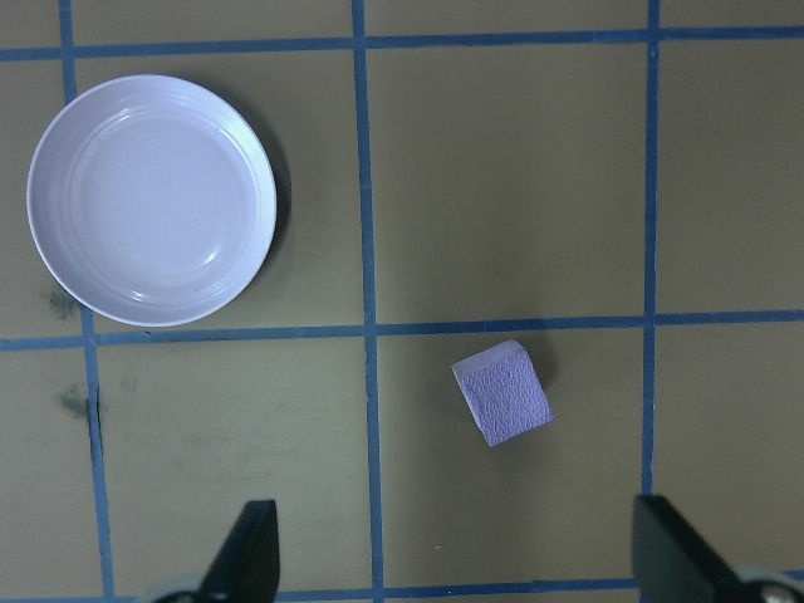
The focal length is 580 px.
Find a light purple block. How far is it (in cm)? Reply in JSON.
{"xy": [498, 380], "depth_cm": 44.1}
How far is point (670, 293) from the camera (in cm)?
50.0
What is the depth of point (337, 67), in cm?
48.1
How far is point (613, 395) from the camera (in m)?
0.507
